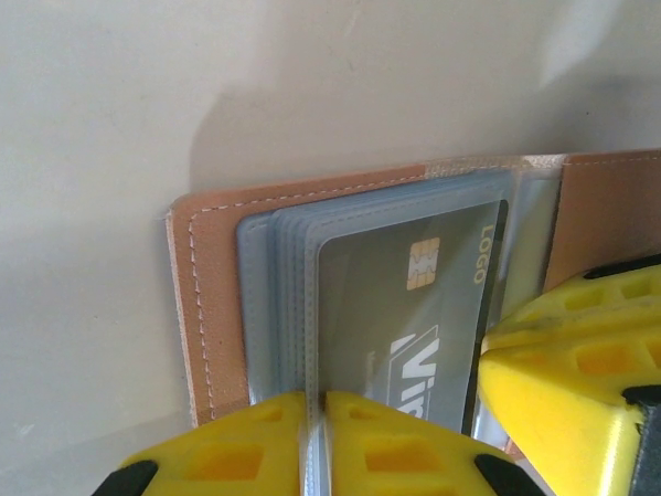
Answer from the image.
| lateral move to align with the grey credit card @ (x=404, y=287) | 2.0 cm right |
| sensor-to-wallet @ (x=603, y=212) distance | 12.7 cm |
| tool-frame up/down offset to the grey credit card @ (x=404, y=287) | 2.3 cm up |
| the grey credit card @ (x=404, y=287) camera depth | 9.6 cm |
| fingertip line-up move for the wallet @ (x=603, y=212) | 8.5 cm right, then 2.7 cm up |
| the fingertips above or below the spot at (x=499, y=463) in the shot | above |
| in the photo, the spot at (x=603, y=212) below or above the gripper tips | above |
